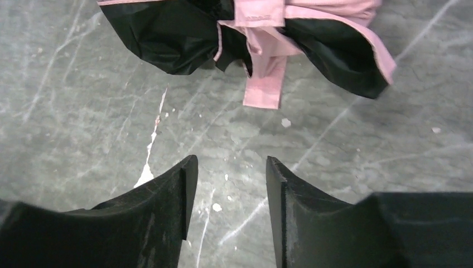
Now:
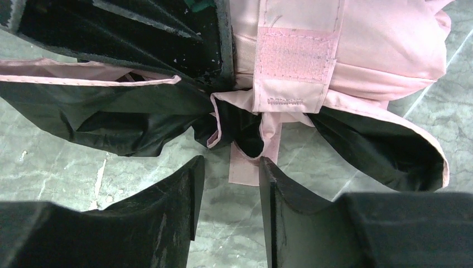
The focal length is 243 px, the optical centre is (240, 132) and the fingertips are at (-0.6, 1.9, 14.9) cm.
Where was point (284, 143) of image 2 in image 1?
[288, 74]
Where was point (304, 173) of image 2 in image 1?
[304, 101]
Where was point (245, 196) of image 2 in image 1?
[255, 117]
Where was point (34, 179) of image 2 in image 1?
[130, 100]
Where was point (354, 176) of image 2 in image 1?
[351, 105]
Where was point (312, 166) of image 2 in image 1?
[312, 95]
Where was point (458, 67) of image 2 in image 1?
out of view
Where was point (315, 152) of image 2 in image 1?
[314, 82]
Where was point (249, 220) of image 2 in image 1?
[257, 137]
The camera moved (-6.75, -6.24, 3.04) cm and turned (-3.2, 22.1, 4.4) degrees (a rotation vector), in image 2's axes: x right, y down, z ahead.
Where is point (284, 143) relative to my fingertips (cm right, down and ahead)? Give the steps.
In image 1: (288, 74)
Lens distortion: small
Without the rotation = (288, 74) rotated by (3.2, -22.1, -4.4) degrees = (188, 59)
Parallax in x = 188 - 284 = -96 px
Pixels from centre = 188 - 240 = -52 px
Depth = (focal length * move right - pixels from centre * move ahead) / parallax = (243 * (-6.75) - (-52) * 3.04) / (-96) = (-1640.25 - (-158.08)) / (-96) = -1482.17 / (-96) = 15.4 cm
Right of the camera = (x - centre x) * depth / focal length = (284 - 240) * 15.4 / 243 = 2.8 cm
Down from the camera = (y - centre y) * depth / focal length = (143 - 132) * 15.4 / 243 = 0.7 cm
Offset = (right, down, depth) - fingertips = (2.8, 0.7, 15.4) - (-0.6, 1.9, 14.9) = (3.4, -1.2, 0.5) cm
Between the fingers? maybe
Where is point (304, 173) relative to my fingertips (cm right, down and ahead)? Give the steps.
In image 1: (304, 101)
Lens distortion: small
Without the rotation = (304, 101) rotated by (3.2, -22.1, -4.4) degrees = (206, 87)
Parallax in x = 206 - 304 = -98 px
Pixels from centre = 206 - 240 = -34 px
Depth = (focal length * move right - pixels from centre * move ahead) / parallax = (243 * (-6.75) - (-34) * 3.04) / (-98) = (-1640.25 - (-103.36)) / (-98) = -1536.89 / (-98) = 15.7 cm
Right of the camera = (x - centre x) * depth / focal length = (304 - 240) * 15.7 / 243 = 4.1 cm
Down from the camera = (y - centre y) * depth / focal length = (173 - 132) * 15.7 / 243 = 2.6 cm
Offset = (right, down, depth) - fingertips = (4.1, 2.6, 15.7) - (-0.6, 1.9, 14.9) = (4.7, 0.7, 0.8) cm
Between the fingers? maybe
